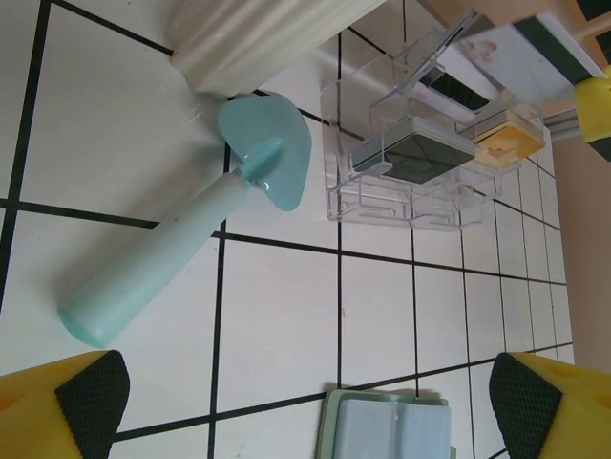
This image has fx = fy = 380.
I need the offset from my fingertips to the teal trowel seen at [265, 131] along my own left/right, up/down and forward/back axes. Use inches. No need to be exact. Number only. Use signs: + is right and up and forward.
=> -1, 1, 6
